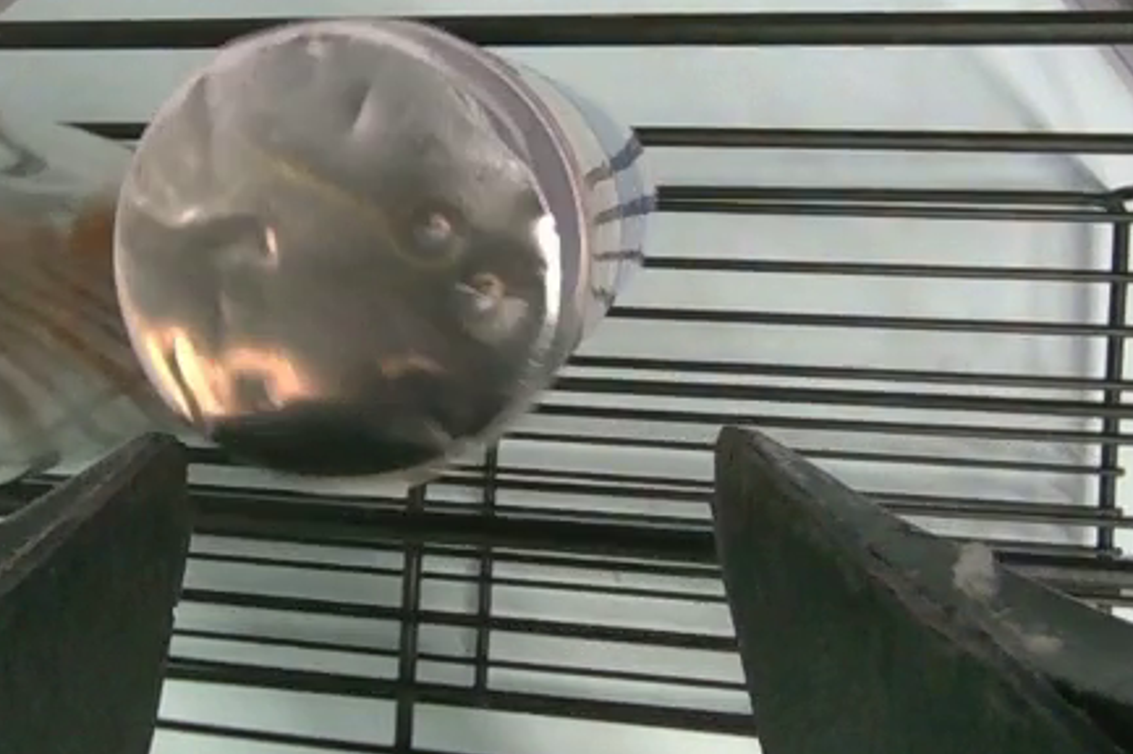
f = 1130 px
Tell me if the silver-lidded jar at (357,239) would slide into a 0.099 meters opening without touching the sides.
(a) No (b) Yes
b
